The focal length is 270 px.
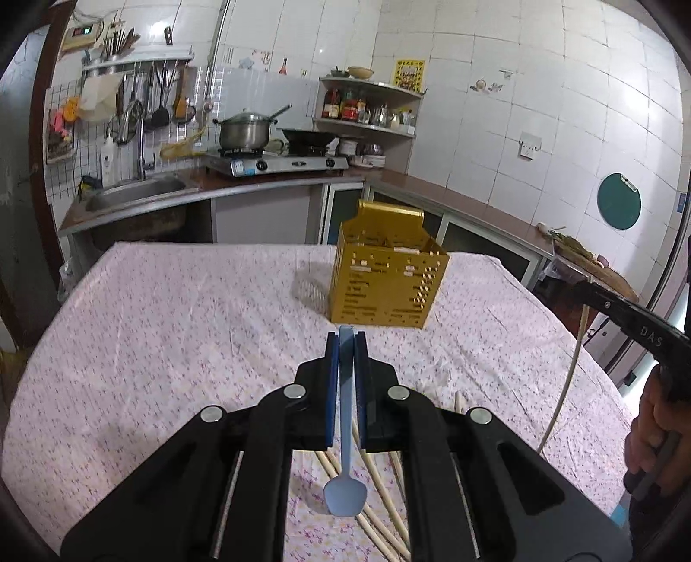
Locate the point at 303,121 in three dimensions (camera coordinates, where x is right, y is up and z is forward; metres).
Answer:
(-0.291, 1.095, 1.632)

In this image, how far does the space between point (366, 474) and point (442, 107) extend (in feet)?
6.649

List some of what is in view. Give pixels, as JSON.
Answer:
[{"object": "blue spoon", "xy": [346, 488]}]

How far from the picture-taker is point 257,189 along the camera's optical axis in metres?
0.993

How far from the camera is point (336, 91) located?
1.554 metres

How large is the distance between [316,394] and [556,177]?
182.9 cm

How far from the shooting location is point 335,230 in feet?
5.053

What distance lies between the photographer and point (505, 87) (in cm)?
116.1

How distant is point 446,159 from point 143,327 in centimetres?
191.6

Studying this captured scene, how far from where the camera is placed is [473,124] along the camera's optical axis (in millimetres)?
1429

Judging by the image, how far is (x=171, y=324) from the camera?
31.3 cm

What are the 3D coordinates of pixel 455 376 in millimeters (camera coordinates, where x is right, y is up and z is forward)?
(155, -140, 332)

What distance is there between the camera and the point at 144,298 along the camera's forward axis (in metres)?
0.339

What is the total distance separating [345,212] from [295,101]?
0.869 meters

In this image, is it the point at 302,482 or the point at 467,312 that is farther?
the point at 467,312

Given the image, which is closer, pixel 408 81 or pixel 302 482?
pixel 302 482

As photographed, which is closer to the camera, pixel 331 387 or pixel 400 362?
pixel 331 387

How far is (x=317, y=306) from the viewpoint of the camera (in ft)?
1.373
